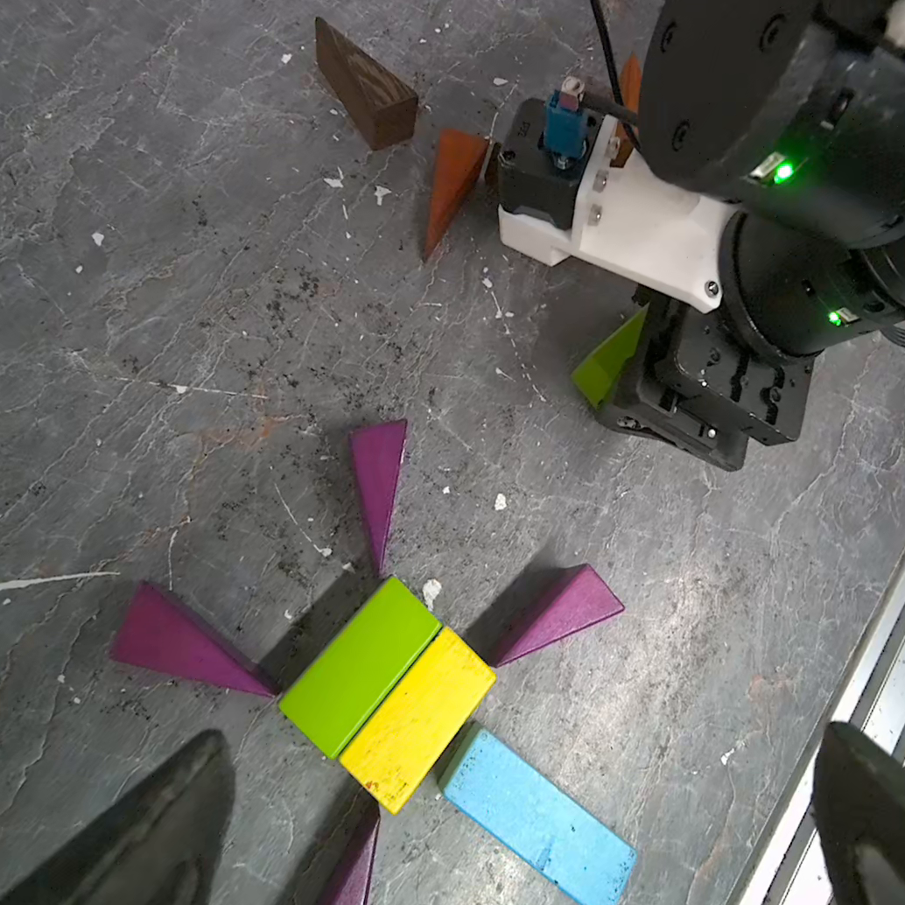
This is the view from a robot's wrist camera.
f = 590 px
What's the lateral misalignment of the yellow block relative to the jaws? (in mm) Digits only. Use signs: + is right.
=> -40
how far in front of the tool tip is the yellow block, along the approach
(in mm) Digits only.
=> 94
